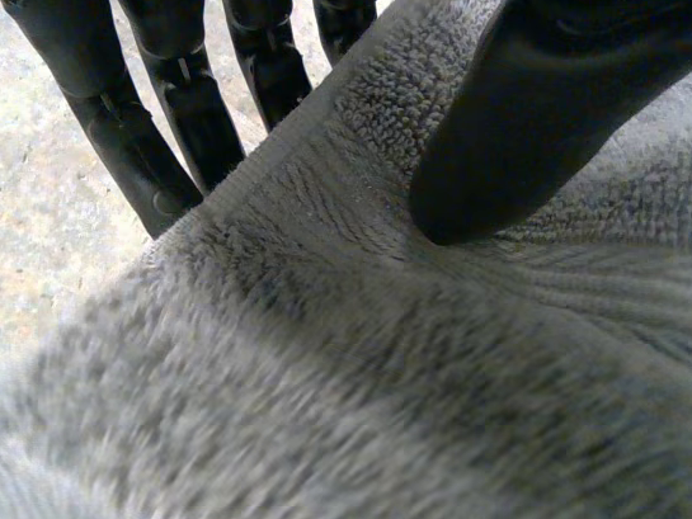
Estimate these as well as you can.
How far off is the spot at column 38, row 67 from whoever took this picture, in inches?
~18.7 inches
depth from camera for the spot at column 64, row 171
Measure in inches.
~19.0 inches
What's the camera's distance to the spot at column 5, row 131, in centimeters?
~45.8 centimeters
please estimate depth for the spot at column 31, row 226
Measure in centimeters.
~46.5 centimeters
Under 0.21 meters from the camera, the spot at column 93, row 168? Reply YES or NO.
NO
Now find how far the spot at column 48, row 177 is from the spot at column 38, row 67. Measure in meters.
~0.110 meters
